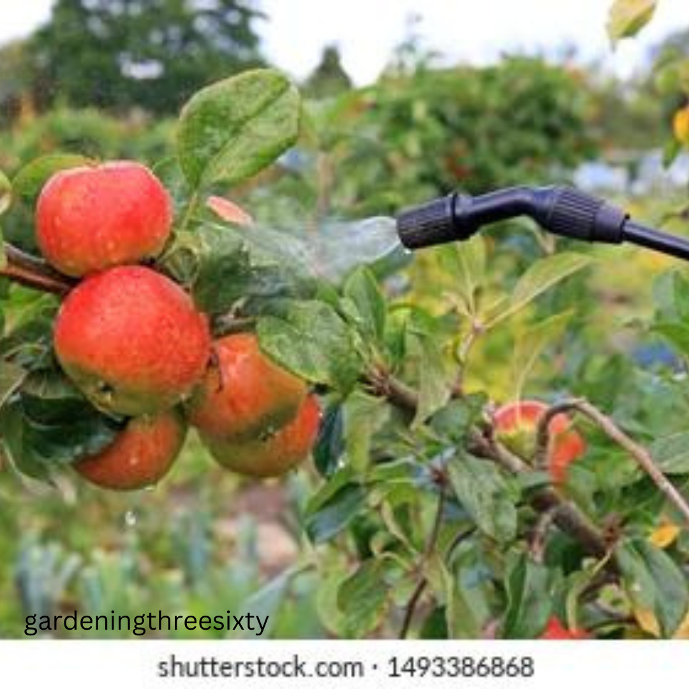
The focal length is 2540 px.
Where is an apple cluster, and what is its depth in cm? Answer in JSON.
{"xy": [157, 339], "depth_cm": 125.5}
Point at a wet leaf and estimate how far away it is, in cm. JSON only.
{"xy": [238, 127], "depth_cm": 130.2}
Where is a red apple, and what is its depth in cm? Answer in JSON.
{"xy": [102, 217], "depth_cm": 124.6}
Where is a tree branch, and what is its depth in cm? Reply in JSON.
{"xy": [511, 464], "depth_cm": 155.3}
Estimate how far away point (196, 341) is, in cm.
127.5
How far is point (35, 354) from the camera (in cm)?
132.8
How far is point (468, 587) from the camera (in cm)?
167.2
